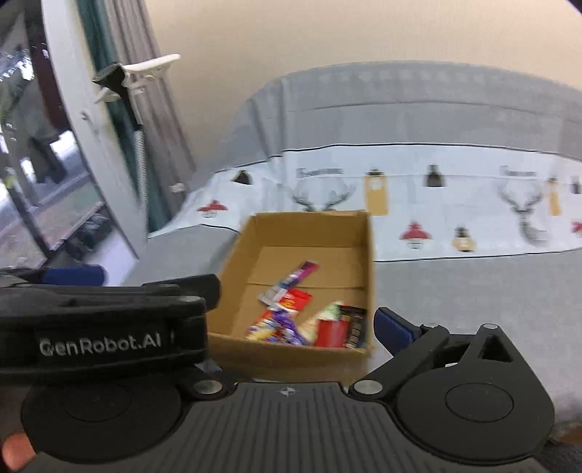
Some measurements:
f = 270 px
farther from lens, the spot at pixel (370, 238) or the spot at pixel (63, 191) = the spot at pixel (63, 191)
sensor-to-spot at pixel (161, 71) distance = 0.647m
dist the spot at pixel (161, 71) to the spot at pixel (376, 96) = 0.653m
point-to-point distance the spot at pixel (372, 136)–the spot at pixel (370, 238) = 0.334m
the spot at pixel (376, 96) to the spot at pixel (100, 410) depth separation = 0.626m
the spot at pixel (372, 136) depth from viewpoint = 0.690m
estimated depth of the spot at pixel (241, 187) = 0.737m
